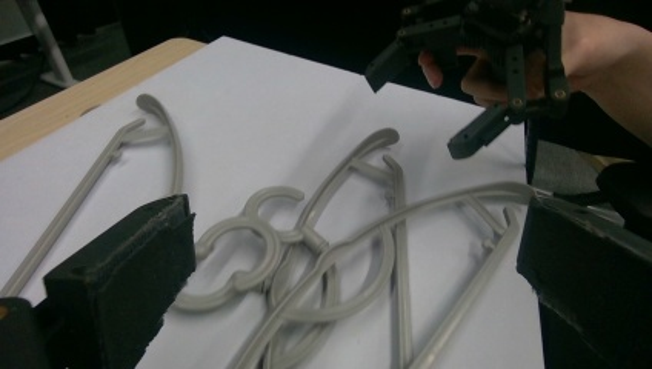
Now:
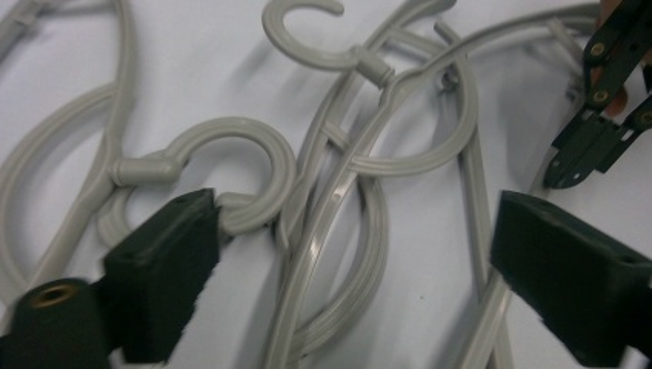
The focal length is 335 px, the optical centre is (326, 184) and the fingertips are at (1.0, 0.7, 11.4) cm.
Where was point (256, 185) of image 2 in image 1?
[251, 265]
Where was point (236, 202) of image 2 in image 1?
[241, 274]
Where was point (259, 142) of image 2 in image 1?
[259, 235]
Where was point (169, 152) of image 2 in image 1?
[203, 239]
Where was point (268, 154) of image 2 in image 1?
[264, 243]
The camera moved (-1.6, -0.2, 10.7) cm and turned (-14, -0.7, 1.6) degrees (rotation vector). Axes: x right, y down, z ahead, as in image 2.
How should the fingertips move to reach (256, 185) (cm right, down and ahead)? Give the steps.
Match in image 1: (251, 265)
Lens distortion: small
Corrected for the turn = (251, 265) rotated by (14, 0.7, -1.6) degrees = (258, 183)
Shift in x = 258 − 256 = 2 px, too small to triangulate
Depth ≈ 17.8 cm
Right of the camera = (x − centre x) × depth ÷ focal length = (256 − 326) × 17.8 ÷ 335 = -3.7 cm
Down from the camera = (y − centre y) × depth ÷ focal length = (185 − 184) × 17.8 ÷ 335 = 0.1 cm
Offset = (right, down, depth) − fingertips = (-3.7, 0.1, 17.8) − (1.0, 0.7, 11.4) = (-4.7, -0.6, 6.4) cm
Would closing now pinch that exact spot? no
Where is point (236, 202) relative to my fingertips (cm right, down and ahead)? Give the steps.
Match in image 1: (241, 274)
Lens distortion: small, but there's too little parallax to triangulate reliably
Depth ≈ 16.3 cm
Right of the camera = (x − centre x) × depth ÷ focal length = (236 − 326) × 16.3 ÷ 335 = -4.4 cm
Down from the camera = (y − centre y) × depth ÷ focal length = (202 − 184) × 16.3 ÷ 335 = 0.9 cm
Offset = (right, down, depth) − fingertips = (-4.4, 0.9, 16.3) − (1.0, 0.7, 11.4) = (-5.4, 0.2, 4.9) cm
Would closing now pinch that exact spot? no
